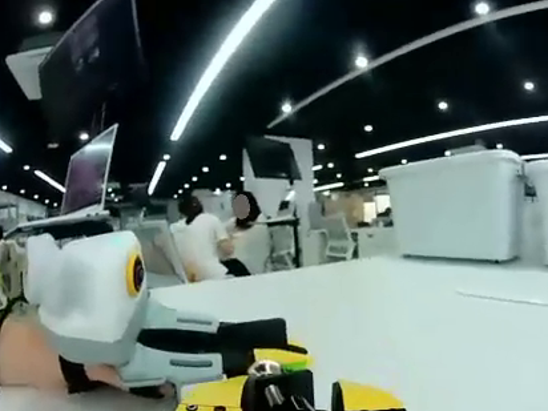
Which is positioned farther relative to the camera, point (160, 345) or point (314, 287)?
point (314, 287)

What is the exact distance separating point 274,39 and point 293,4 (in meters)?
0.55

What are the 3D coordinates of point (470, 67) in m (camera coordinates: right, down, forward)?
(2.542, -2.004, 2.765)

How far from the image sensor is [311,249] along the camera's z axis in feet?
10.38

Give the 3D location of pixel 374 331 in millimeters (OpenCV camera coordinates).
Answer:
(106, 133, 262)

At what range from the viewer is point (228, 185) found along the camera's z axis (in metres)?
5.38

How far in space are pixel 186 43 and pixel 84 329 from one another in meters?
3.10

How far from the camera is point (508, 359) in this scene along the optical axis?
14.2 cm

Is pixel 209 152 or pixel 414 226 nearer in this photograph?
pixel 414 226

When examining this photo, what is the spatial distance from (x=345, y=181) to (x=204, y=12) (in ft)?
12.30

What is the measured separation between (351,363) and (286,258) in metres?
2.36

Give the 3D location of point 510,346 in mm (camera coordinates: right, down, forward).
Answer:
(213, 119, 161)

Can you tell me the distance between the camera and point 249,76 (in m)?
3.38

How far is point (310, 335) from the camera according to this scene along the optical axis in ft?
0.90

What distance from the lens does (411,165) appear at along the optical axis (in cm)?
71.5

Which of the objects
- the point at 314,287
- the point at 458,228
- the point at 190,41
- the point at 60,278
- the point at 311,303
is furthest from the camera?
the point at 190,41

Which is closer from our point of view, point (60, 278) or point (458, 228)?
point (60, 278)

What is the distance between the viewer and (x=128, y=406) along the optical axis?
14.0 cm

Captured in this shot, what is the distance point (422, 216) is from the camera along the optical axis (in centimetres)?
71.2

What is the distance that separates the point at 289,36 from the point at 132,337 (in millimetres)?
3217

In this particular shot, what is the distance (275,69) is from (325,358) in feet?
11.82

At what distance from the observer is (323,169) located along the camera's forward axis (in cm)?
516.0

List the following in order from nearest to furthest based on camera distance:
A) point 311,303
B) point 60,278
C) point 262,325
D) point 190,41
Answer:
point 60,278 → point 262,325 → point 311,303 → point 190,41
